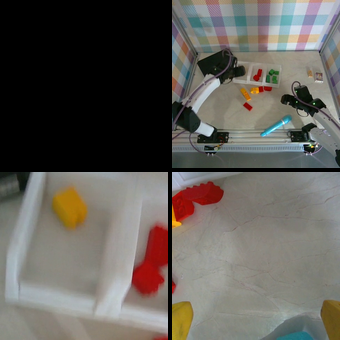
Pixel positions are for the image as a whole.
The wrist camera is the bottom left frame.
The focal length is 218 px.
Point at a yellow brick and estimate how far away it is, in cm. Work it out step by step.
Pixel: (69, 206)
Endpoints: (58, 192), (81, 223)
Apparent span = √((81 − 58)² + (223 − 192)²) = 39 px
Physical span ≈ 5.3 cm
Distance = focal length × physical span ÷ apparent span = 218 × 5.3 ÷ 39 = 29.6 cm
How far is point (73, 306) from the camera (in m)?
0.261
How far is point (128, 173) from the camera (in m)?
0.270
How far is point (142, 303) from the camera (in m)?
0.326
